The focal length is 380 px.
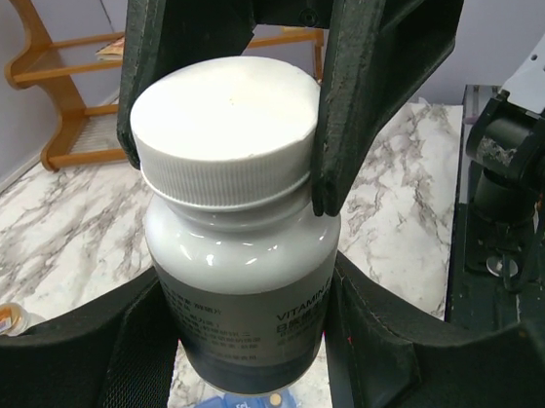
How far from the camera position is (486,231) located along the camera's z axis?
0.44m

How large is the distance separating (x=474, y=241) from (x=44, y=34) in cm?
75.9

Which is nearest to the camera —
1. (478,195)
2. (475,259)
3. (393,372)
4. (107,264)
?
(393,372)

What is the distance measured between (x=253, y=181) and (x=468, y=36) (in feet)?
2.32

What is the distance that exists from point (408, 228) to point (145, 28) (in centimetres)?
43.8

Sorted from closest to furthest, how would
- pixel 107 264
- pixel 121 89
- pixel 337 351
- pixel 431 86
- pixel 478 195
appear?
1. pixel 121 89
2. pixel 337 351
3. pixel 478 195
4. pixel 107 264
5. pixel 431 86

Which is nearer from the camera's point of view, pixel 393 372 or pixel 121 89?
pixel 393 372

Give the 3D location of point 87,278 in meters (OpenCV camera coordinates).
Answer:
(-0.235, 0.095, 0.480)

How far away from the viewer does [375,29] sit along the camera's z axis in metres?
0.07

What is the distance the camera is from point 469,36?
0.63 metres

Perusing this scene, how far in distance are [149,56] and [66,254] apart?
51.3 centimetres

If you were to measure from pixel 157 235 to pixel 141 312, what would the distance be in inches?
0.79

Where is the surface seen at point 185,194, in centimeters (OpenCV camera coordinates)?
(-1.6, -0.2, 7.2)

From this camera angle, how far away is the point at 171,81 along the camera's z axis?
3.30 inches

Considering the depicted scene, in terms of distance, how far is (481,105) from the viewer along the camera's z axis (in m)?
0.64

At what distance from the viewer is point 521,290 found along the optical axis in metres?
0.38

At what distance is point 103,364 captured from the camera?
0.07 metres

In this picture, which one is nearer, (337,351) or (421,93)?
(337,351)

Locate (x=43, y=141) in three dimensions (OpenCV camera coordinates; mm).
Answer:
(-445, -121, 738)

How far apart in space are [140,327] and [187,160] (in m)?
0.05

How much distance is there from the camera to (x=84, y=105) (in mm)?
771

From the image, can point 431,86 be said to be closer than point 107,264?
No

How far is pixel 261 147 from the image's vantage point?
0.07 m
